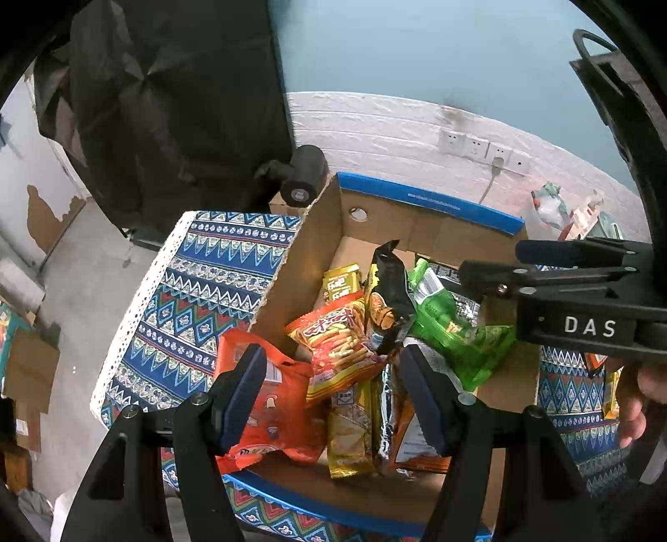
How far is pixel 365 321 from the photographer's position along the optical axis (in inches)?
8.89

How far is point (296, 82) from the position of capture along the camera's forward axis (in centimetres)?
63.1

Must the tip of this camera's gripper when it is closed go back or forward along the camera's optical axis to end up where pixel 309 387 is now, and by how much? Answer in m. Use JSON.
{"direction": "forward", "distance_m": 0.060}

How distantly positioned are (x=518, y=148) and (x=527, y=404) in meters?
0.825

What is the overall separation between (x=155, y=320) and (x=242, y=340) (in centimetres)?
24.4

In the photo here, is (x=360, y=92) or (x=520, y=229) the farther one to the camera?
(x=360, y=92)

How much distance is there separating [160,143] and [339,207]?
1.281 feet

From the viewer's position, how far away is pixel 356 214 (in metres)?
0.314

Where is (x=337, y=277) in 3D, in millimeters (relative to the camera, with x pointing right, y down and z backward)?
(6, -4, -291)

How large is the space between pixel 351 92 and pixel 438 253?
633 millimetres

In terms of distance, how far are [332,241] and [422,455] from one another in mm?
257

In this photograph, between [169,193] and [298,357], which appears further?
[169,193]

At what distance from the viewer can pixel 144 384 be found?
0.255 meters

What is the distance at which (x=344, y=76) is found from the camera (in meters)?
0.588

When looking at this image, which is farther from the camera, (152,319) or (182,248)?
(182,248)

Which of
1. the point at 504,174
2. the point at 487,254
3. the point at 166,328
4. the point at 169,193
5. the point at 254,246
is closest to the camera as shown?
the point at 487,254

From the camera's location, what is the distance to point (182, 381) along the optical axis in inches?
10.62

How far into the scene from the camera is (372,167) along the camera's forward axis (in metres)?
0.854

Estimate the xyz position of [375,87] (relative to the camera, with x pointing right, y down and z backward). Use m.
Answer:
(0.130, -0.578, -0.595)

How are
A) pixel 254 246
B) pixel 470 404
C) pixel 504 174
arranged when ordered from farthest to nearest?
pixel 504 174 > pixel 254 246 > pixel 470 404

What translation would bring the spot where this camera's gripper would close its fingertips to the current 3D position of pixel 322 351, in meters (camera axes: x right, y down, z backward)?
(-0.007, 0.019, -0.061)

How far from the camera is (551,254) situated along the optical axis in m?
0.131

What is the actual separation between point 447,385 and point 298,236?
0.590 ft

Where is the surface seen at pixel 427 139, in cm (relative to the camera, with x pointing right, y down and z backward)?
(30.8, -45.8, -69.5)

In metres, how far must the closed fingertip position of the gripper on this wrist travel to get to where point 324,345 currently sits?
0.065

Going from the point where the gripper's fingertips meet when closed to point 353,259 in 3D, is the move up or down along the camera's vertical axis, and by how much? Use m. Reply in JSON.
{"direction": "up", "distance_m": 0.063}

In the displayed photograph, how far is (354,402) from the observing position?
0.209 meters
